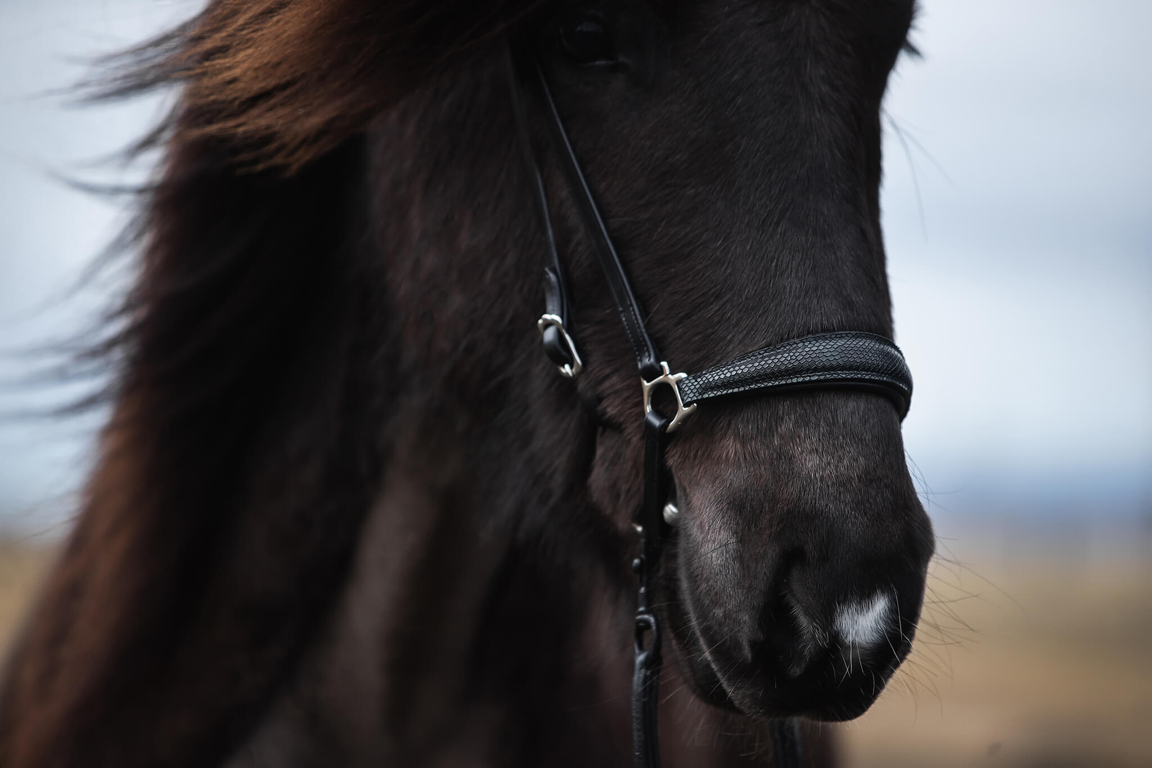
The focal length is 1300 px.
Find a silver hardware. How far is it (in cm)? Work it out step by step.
Position in the image: (675, 390)
Edges: (660, 363), (682, 423)
Size in the image = sqrt((682 - 660)^2 + (423 - 363)^2) = 64 px
True size ≈ 3.3 cm
Depth = focal length * true size / size in the image = 1300 * 3.3 / 64 = 67.0 cm
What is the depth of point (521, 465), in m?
0.838
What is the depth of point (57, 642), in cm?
91.5
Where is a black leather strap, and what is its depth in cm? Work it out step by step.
Position in the image: (544, 214)
Edges: (509, 48), (569, 368)
Size in the image = sqrt((569 - 509)^2 + (368 - 48)^2) = 326 px
True size ≈ 18.9 cm
Depth = focal length * true size / size in the image = 1300 * 18.9 / 326 = 75.4 cm
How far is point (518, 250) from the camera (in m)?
0.790
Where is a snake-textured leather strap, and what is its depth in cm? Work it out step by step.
Position in the image: (811, 369)
Edges: (680, 381), (905, 363)
Size in the image = sqrt((905 - 680)^2 + (381 - 363)^2) = 226 px
True size ≈ 11.1 cm
Depth = focal length * true size / size in the image = 1300 * 11.1 / 226 = 63.8 cm
